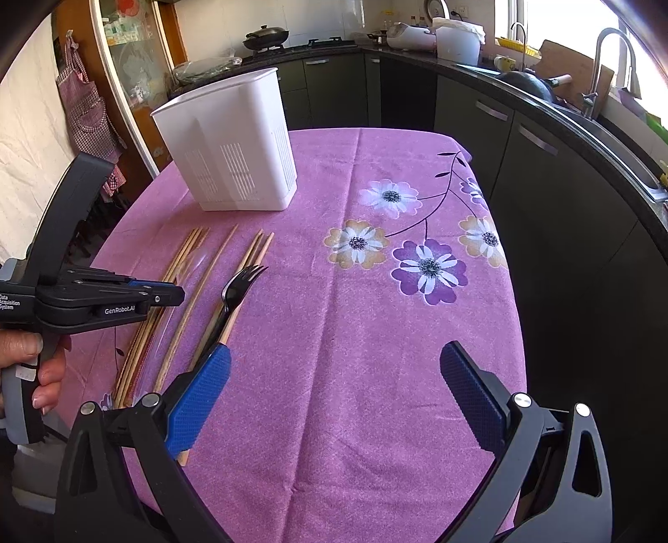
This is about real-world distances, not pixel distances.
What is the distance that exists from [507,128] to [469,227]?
0.505m

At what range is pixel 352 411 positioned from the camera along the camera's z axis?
0.525 ft

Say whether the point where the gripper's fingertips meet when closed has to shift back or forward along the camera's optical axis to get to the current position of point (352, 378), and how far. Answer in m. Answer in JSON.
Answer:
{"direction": "forward", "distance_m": 0.045}

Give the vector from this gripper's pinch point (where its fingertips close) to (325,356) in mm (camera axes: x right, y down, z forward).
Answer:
(-6, 23, 57)

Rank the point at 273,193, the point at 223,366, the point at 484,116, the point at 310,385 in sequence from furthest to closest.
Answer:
the point at 484,116 → the point at 273,193 → the point at 310,385 → the point at 223,366

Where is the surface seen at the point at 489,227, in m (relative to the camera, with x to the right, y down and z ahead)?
(0.175, -0.054, 0.243)

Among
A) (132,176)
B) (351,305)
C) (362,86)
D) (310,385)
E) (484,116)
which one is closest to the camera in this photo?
(310,385)

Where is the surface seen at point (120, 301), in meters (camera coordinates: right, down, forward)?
(-0.137, 0.017, 0.125)

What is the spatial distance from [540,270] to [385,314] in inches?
22.94

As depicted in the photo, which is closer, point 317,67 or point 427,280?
point 427,280

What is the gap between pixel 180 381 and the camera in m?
0.076

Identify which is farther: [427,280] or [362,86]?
[362,86]

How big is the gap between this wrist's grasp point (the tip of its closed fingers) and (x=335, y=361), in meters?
0.060

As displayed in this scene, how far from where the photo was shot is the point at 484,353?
0.170 meters

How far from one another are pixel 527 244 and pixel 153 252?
0.805 meters

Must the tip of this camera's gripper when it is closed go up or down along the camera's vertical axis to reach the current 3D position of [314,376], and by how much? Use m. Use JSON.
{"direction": "down", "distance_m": 0.037}

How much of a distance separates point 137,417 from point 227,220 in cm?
27.5

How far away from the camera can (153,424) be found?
0.053 metres

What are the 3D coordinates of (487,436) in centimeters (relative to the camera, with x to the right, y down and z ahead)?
(5.2, 5.3, 6.2)

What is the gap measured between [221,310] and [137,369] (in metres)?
0.114

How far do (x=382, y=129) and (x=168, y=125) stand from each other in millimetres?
352

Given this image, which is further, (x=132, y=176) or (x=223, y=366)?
(x=132, y=176)

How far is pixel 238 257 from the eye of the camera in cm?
25.5

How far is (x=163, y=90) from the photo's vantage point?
41.28 inches

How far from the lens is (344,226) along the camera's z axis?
0.864 ft

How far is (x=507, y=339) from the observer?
6.79 inches

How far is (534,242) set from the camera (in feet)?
1.670
